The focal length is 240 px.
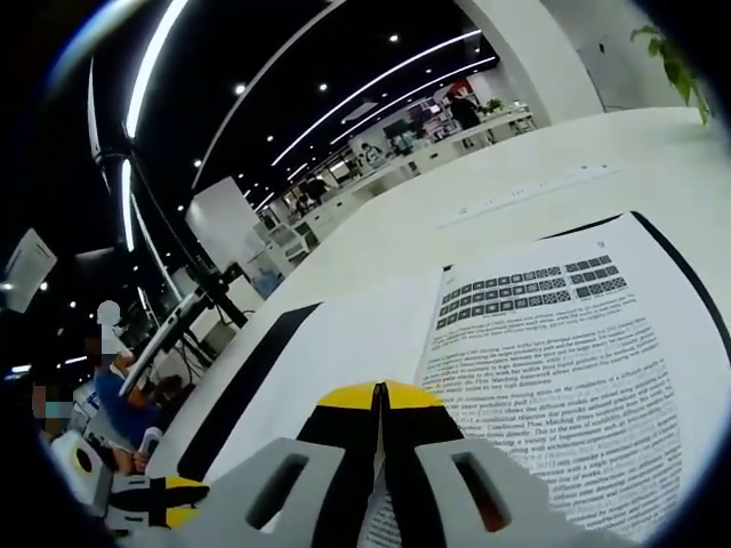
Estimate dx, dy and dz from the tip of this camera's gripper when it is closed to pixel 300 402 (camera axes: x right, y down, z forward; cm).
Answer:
(-6.5, 3.8, 4.6)

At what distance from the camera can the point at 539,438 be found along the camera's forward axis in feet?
0.20

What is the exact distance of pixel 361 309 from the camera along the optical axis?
0.795ft

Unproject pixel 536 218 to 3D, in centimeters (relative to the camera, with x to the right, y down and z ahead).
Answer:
(16.4, -6.3, 20.2)

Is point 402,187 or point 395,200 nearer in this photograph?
point 395,200

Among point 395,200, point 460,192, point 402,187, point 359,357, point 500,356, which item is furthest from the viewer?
point 402,187

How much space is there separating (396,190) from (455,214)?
0.57 metres

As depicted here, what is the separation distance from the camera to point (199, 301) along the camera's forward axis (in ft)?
1.23

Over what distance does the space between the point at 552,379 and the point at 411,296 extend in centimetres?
14.0

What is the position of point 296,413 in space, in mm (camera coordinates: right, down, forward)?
(-62, 106, 162)

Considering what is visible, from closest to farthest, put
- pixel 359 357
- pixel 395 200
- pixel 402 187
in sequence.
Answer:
pixel 359 357 → pixel 395 200 → pixel 402 187

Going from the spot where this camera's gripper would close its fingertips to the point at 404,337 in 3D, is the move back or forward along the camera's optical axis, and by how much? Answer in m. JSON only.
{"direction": "forward", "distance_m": 0.041}

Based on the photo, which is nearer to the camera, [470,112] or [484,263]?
[484,263]

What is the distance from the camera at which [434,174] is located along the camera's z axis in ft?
2.36

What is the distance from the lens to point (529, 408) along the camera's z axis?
0.08 metres

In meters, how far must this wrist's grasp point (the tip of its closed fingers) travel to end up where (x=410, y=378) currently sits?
0.02

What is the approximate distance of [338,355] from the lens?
199 mm

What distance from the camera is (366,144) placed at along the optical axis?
537.0 cm

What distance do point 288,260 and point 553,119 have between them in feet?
11.92

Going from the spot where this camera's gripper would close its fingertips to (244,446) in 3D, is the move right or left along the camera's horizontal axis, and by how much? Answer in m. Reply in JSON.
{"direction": "left", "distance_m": 0.120}

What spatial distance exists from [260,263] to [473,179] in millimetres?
4173

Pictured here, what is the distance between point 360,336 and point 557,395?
16.1cm

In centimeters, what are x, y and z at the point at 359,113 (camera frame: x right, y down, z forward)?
(-43.2, -436.8, 524.5)

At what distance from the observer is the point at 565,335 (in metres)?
0.09

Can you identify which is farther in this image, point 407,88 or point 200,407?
point 407,88

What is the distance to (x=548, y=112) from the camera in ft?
4.62
